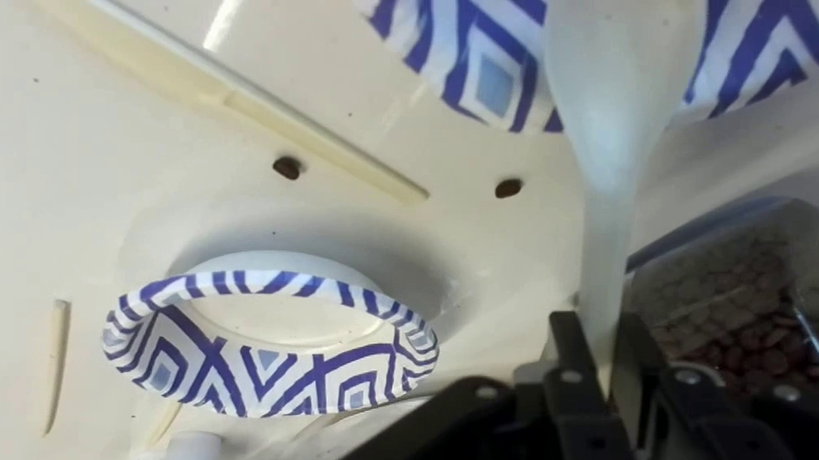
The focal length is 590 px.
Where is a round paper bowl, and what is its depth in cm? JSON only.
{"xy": [205, 369], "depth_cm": 32.0}
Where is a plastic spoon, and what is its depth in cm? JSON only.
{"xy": [623, 43], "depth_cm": 14.0}
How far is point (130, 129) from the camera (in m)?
0.203
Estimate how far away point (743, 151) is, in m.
0.236
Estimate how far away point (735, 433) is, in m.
0.100
